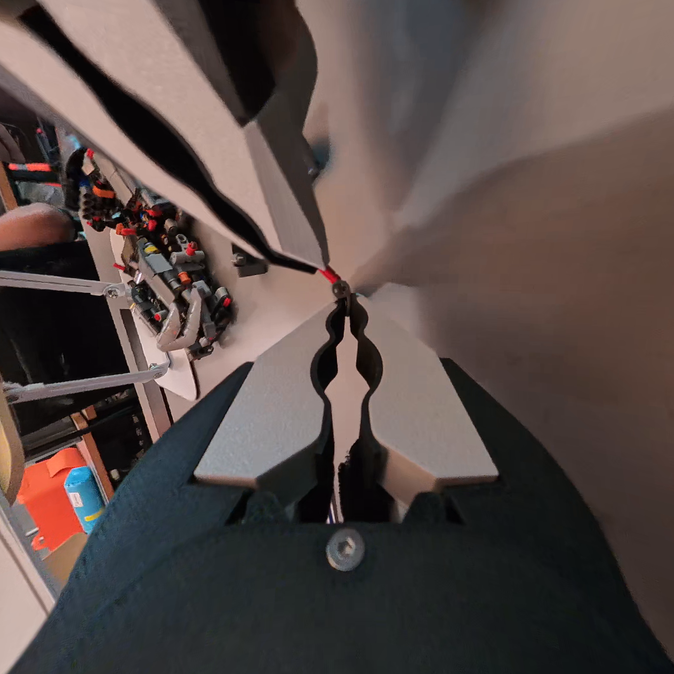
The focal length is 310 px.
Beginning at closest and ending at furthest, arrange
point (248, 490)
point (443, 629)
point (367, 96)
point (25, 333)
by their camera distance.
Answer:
point (443, 629), point (248, 490), point (367, 96), point (25, 333)

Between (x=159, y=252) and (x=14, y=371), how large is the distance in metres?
0.907

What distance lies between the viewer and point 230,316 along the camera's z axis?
0.274 metres

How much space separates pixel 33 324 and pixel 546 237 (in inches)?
44.12

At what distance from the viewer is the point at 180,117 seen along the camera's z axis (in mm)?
73

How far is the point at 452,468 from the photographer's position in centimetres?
6.4

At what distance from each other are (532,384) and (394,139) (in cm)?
11.9

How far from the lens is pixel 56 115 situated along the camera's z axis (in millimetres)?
92

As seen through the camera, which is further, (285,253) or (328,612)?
(285,253)

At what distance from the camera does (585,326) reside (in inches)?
4.19

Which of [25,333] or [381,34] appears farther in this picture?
[25,333]

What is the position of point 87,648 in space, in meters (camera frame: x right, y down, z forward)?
(-0.032, 0.040, 0.042)

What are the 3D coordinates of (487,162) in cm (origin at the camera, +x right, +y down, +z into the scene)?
(5.6, -6.4, 11.3)

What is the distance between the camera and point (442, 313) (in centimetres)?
14.2

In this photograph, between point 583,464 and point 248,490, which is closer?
point 248,490

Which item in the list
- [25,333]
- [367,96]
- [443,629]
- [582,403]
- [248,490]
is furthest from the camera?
[25,333]

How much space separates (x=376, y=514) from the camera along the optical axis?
0.647ft

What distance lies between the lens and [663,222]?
0.087m

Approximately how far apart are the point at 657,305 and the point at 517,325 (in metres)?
0.040

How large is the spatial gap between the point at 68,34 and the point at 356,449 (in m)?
0.211

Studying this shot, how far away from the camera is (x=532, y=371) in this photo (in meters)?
0.122

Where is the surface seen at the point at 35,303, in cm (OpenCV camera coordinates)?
(-78.4, -8.8, 84.4)

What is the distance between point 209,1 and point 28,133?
584mm
